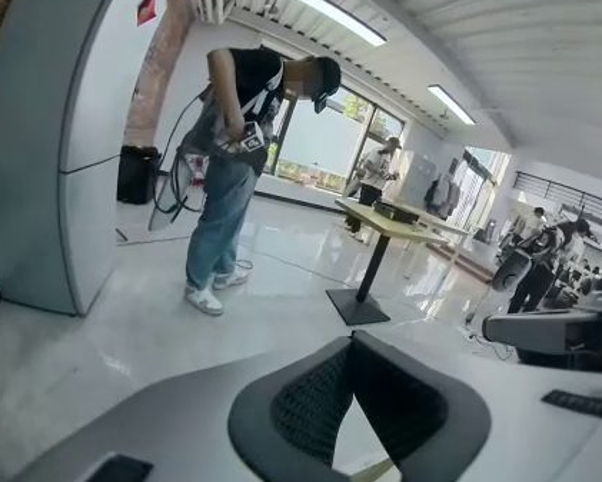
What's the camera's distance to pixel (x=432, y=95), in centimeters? 290.7 cm
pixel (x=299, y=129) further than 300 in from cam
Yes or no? no
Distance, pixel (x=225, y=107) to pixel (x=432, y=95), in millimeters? 4035 mm
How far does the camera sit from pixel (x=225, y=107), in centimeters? 63.8 cm
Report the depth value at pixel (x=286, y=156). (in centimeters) 380.8 cm
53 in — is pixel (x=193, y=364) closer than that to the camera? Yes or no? yes
